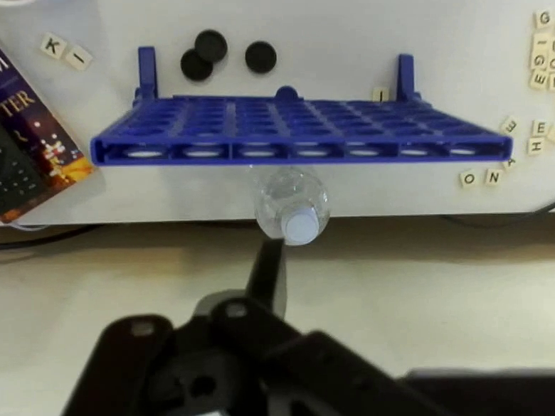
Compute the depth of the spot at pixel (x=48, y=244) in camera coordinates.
65.4 cm.
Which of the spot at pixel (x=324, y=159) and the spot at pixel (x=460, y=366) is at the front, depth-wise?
The spot at pixel (x=324, y=159).
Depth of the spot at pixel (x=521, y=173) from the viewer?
59.7 cm.
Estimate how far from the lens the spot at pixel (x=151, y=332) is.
10.9 cm.
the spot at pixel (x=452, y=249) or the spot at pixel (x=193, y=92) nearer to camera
The spot at pixel (x=193, y=92).
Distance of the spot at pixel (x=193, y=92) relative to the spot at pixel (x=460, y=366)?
36.9 cm.
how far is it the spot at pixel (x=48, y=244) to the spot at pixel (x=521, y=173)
57.1 cm.
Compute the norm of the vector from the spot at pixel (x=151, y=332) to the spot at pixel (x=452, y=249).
61.9 cm.
